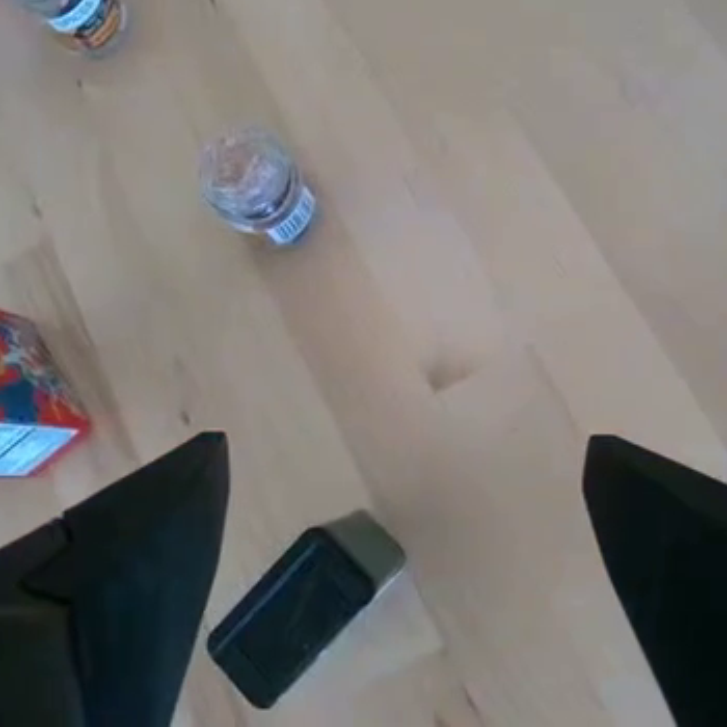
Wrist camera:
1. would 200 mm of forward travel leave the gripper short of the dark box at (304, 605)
no
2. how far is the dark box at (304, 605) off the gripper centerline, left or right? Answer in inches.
1.0 in to the left.
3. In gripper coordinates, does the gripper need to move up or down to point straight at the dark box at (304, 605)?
Down.
